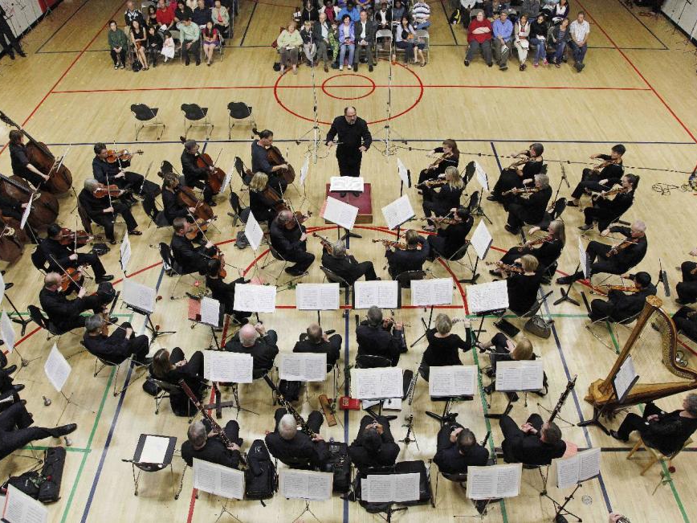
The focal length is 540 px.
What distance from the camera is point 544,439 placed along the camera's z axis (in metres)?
6.48

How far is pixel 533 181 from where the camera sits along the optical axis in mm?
10690

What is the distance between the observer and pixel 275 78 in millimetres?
16550

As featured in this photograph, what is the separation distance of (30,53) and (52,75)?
7.19 feet

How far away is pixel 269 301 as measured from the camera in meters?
8.08

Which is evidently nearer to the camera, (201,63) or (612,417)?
(612,417)

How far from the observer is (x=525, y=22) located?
16851 millimetres

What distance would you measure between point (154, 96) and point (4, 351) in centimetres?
919

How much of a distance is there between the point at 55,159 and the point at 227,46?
332 inches

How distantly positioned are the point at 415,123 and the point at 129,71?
30.6ft

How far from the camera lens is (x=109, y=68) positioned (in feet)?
56.3

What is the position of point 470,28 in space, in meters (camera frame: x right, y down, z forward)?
(3.90, -7.41, 17.21)

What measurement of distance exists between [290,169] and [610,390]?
7.44m

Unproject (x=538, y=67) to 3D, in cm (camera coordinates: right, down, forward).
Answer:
(602, -616, 1715)

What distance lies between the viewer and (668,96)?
616 inches

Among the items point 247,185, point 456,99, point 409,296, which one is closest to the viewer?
point 409,296

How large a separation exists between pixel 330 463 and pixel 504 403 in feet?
9.41

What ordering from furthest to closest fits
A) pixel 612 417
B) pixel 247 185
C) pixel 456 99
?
pixel 456 99 > pixel 247 185 > pixel 612 417

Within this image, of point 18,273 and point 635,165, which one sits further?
point 635,165

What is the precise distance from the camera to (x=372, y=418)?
7.17 meters

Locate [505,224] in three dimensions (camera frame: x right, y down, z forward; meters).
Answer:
(3.31, -0.78, 11.39)

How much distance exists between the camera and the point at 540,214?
1053 centimetres

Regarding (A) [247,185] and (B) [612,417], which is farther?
(A) [247,185]
